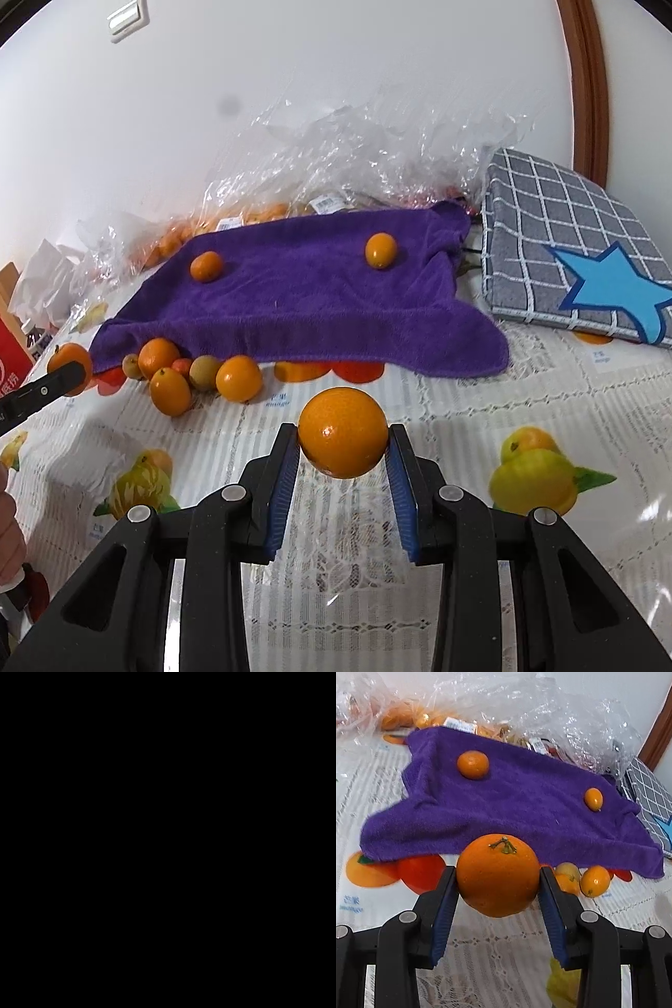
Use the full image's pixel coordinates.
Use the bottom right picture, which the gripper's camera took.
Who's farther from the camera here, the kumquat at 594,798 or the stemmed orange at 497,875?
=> the kumquat
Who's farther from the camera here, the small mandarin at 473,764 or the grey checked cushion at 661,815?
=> the grey checked cushion
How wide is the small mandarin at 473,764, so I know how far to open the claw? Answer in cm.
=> 4 centimeters
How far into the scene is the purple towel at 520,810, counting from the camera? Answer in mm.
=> 291 millimeters
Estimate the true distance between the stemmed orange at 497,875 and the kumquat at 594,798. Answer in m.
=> 0.31 meters
